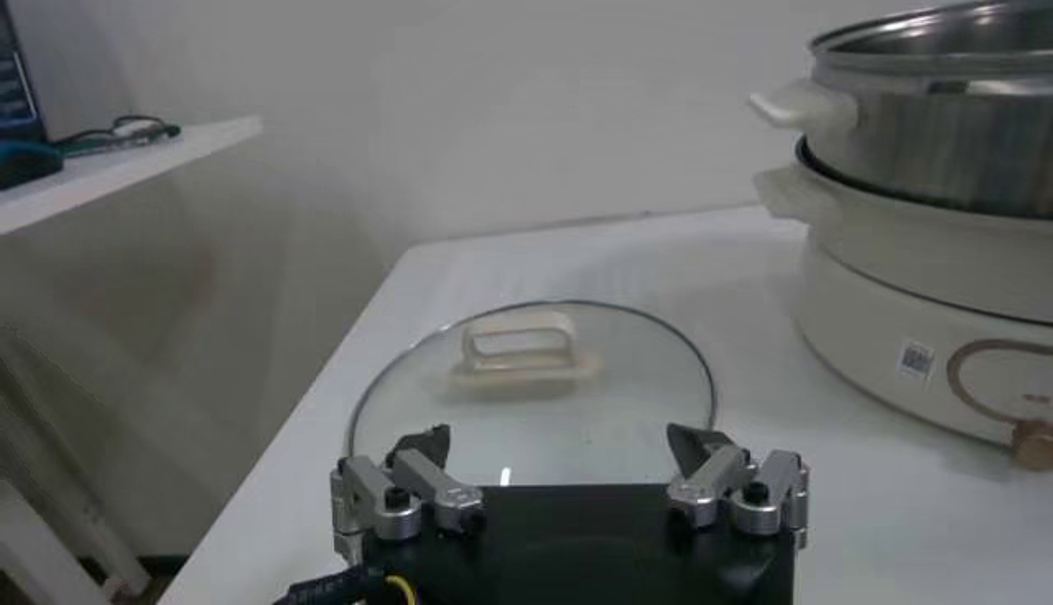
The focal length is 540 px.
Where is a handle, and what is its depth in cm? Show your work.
Pixel: (795, 196)
Edges: (780, 217), (814, 179)
Span in pixels = sqrt((814 - 780)^2 + (217 - 179)^2) = 51 px
True span ≈ 3.3 cm
Depth = focal length * true span / span in pixels = 540 * 3.3 / 51 = 34.9 cm
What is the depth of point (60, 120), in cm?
73.6
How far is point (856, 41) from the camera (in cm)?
39.9
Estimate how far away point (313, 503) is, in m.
0.37
